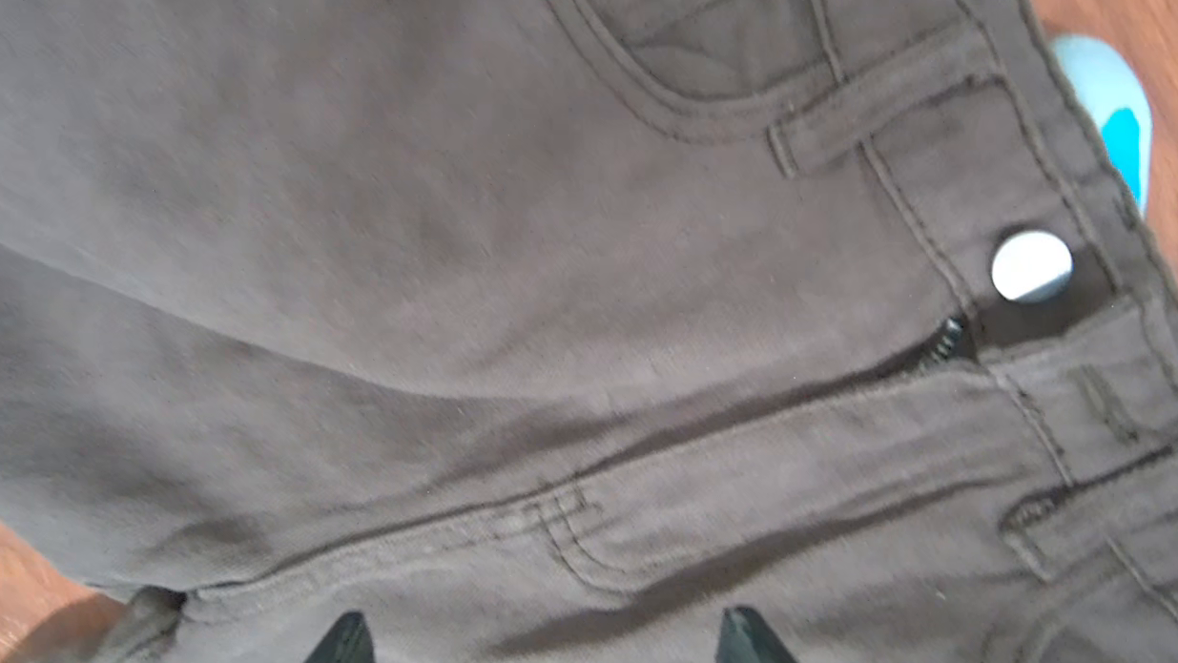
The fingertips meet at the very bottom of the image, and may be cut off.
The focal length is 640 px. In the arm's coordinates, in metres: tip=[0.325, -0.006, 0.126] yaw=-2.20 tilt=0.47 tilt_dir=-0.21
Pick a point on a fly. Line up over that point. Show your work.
Fly: pixel (659, 430)
Going straight down, the gripper lands at: (636, 454)
Error right in the image ≈ 0.008 m
Error up in the image ≈ 0.008 m
Image right, in the arm's axes = (cos(yaw), sin(yaw)) = (cos(-2.20), sin(-2.20)) = (-0.589, -0.808)
Image up, in the arm's axes = (-sin(yaw), cos(yaw)) = (0.808, -0.589)
Move = error right × image right + error up × image up = 0.008 × (-0.589, -0.808) + 0.008 × (0.808, -0.589) = (0.002, -0.011) m
Goal = tip + move = (0.325, -0.006) + (0.002, -0.011) = (0.327, -0.017) m
Distance to move = √(0.002² + (-0.011)²) = 0.011 m
Lined up to begin with (within 0.02 m)? 0.011 < 0.02, so yes
